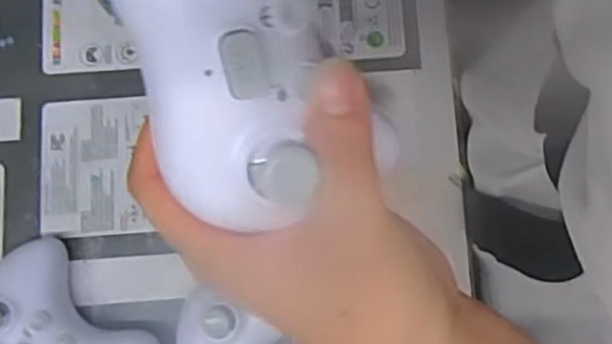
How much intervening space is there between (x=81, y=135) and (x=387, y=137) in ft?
0.663

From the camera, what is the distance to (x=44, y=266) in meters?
0.434

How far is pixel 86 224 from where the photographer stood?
1.531 feet

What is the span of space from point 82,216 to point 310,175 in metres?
0.323

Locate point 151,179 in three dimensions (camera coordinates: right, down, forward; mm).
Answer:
(-46, 2, 213)

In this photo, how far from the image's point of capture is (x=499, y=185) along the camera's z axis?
0.349 meters

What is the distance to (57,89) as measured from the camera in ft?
1.559

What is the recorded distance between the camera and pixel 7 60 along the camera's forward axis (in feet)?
1.591

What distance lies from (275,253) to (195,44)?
65 millimetres

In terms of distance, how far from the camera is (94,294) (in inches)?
18.19

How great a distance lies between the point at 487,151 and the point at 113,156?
24.6 centimetres

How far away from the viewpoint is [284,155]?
178mm

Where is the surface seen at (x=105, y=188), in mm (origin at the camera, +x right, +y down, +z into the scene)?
(-129, 9, 465)

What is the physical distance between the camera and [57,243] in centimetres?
44.3

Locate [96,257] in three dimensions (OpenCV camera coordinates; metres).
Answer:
(-0.133, 0.053, 0.465)

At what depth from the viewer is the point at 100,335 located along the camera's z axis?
43.3cm
